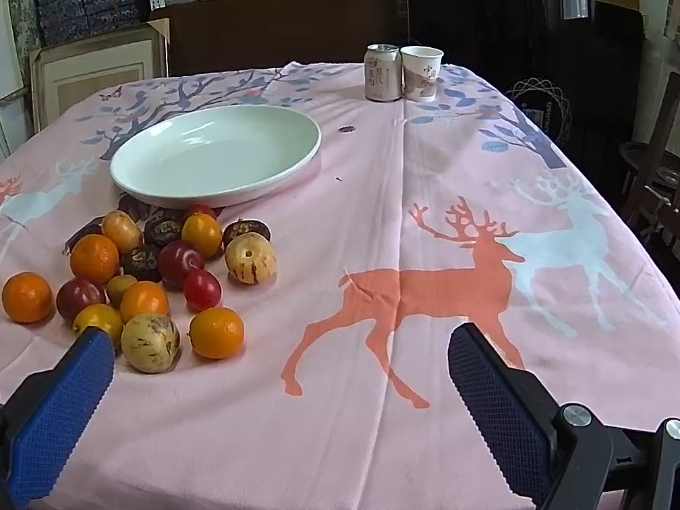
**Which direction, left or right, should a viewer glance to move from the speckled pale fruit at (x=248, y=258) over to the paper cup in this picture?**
right

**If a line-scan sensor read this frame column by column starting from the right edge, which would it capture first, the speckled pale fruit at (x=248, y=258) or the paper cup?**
the paper cup

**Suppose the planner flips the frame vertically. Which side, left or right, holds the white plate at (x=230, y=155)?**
left

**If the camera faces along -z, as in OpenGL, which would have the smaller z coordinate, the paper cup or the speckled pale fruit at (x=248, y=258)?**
the paper cup

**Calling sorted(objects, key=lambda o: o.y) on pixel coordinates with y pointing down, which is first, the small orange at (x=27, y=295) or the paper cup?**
the paper cup

